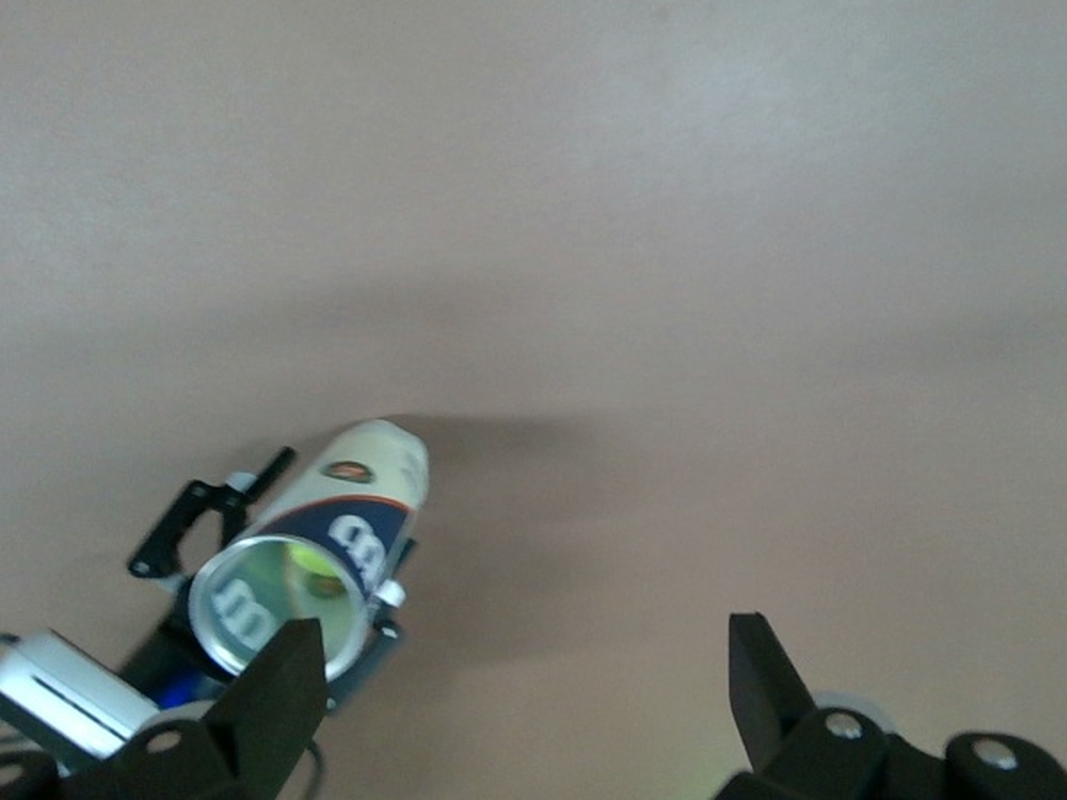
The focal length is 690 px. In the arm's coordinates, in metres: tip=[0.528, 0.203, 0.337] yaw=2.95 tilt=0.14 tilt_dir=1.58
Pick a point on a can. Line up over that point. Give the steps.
Can: at (331, 541)
Going straight down, the gripper lands at: (539, 342)
Gap right in the picture ~ -0.098 m
Gap up in the picture ~ -0.057 m
Picture right, in the arm's axes = (cos(yaw), sin(yaw)) = (cos(2.95), sin(2.95)) = (-0.982, 0.190)
Picture up, in the arm's axes = (-sin(yaw), cos(yaw)) = (-0.190, -0.982)
Move = gap right * picture right + gap up * picture up = -0.098 * (-0.982, 0.190) + (-0.057) * (-0.190, -0.982) = (0.107, 0.037) m
New position = tip + move = (0.528, 0.203) + (0.107, 0.037) = (0.635, 0.240) m
Length of the move = sqrt(0.107**2 + 0.037**2) = 0.113 m
Already lined up (within 0.02 m)? 0.113 >= 0.02, so no
